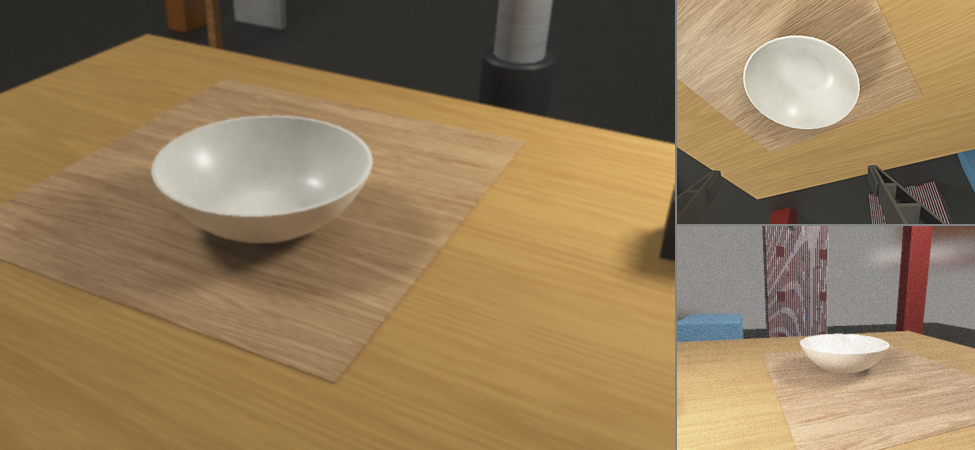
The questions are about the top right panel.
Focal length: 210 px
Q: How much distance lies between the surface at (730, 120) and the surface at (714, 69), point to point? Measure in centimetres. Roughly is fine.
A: 14 centimetres
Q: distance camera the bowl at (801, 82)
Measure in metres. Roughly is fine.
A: 0.39 metres
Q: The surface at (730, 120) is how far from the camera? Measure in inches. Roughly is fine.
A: 19 inches
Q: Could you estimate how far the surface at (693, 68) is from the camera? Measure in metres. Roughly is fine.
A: 0.38 metres
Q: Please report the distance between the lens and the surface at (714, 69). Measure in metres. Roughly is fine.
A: 0.38 metres
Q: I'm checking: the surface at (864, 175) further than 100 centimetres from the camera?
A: yes
